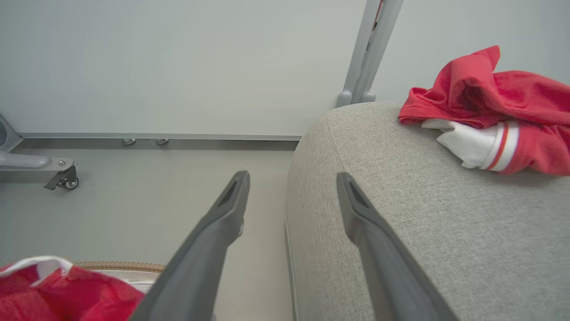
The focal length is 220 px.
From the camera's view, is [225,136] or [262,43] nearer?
[262,43]

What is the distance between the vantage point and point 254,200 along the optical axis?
598 millimetres

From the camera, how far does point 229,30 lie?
0.481 m

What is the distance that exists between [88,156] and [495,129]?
94.8cm

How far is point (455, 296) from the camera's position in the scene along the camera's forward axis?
14.3 cm

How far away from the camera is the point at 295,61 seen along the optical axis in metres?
0.540

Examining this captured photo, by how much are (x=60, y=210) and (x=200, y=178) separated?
1.152ft

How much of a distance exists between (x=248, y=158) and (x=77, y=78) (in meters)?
0.485

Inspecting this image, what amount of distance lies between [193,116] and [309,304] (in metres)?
0.555

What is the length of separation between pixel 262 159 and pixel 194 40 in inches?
15.03

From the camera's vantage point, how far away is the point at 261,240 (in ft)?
1.694

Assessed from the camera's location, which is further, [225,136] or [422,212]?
[225,136]

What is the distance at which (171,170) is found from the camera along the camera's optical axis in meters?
0.655

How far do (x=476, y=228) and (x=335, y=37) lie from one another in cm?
48.5

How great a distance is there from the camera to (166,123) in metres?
0.629

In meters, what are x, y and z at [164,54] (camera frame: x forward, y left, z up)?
(0.501, 0.279, 0.248)

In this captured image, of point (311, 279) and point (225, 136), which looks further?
point (225, 136)

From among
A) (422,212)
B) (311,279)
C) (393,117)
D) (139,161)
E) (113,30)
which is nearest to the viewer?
(422,212)

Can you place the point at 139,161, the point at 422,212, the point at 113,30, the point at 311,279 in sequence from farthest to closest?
the point at 139,161 → the point at 113,30 → the point at 311,279 → the point at 422,212

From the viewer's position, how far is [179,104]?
0.594 metres

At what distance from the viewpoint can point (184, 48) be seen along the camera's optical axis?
49.8 centimetres

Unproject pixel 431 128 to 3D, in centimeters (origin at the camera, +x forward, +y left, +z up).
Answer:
(26.5, -18.1, 3.9)

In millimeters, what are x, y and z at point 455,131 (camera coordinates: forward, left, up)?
(217, -175, 29)
